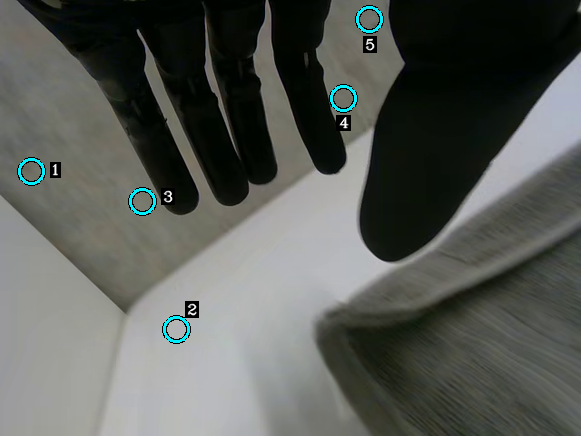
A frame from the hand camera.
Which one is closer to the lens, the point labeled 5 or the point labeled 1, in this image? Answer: The point labeled 1.
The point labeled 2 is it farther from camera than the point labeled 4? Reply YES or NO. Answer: NO.
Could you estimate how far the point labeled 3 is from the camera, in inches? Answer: ~24 inches.
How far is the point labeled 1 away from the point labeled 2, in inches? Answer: ~13 inches.
